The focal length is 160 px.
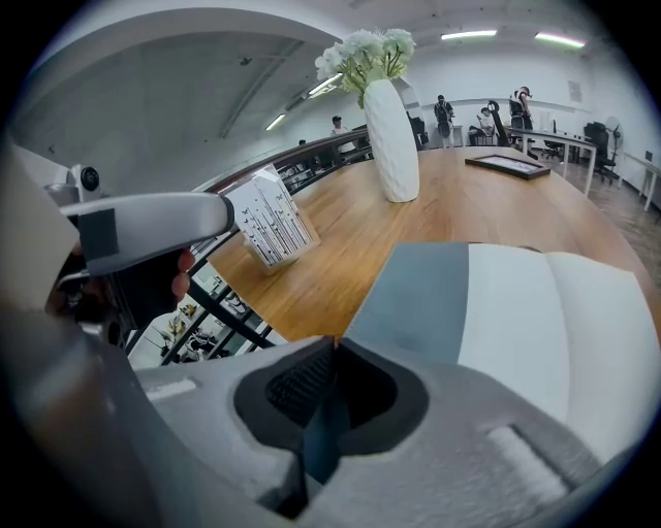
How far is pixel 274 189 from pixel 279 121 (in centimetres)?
611.4

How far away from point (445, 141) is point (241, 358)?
5.951 meters

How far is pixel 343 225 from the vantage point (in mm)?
280

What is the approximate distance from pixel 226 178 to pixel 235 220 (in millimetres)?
603

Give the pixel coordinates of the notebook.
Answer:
(516, 309)

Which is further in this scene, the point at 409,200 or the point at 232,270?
the point at 232,270

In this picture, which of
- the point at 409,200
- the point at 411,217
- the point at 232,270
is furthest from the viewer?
the point at 232,270

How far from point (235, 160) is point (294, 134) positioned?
212.2 centimetres

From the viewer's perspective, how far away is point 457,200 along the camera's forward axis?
213 millimetres

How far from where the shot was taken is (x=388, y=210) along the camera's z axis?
0.262 m

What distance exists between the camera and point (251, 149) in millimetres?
4107

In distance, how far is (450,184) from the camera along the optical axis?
0.265 meters

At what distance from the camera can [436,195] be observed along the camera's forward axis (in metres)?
0.249

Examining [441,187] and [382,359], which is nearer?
[382,359]

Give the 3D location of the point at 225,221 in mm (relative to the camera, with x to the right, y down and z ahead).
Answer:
(-59, -21, 73)

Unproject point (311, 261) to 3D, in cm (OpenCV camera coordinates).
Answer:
(-3.5, 0.2, 22.7)

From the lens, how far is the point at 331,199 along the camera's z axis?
441 mm

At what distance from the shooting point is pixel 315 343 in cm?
9.1
